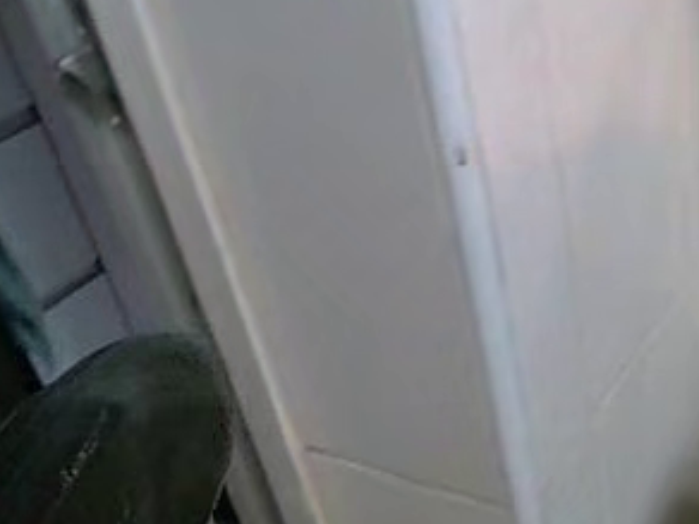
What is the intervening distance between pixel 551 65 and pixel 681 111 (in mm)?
138

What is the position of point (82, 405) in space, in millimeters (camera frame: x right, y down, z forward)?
(-21, 12, 78)

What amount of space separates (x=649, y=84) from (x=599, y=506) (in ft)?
0.670

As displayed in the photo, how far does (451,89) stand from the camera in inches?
12.03

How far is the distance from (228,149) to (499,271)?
113 mm

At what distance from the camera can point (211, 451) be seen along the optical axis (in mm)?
99

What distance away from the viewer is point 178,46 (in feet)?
1.157

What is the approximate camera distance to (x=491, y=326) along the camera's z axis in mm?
350

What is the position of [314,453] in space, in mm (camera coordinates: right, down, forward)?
(-16, 91, 449)

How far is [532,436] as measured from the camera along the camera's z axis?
1.258ft

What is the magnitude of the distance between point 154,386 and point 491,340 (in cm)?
27.8

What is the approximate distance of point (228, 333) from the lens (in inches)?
16.42

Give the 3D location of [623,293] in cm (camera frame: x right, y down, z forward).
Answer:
(12.9, 1.6, 43.8)

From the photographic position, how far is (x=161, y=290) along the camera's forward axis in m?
0.427

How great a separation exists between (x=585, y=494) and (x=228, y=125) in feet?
0.778

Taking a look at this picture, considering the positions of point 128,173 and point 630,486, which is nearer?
point 128,173

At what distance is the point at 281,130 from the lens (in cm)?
35.1

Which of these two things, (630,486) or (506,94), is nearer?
(506,94)

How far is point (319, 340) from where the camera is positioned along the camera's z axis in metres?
0.404

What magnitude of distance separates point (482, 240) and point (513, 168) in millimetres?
29
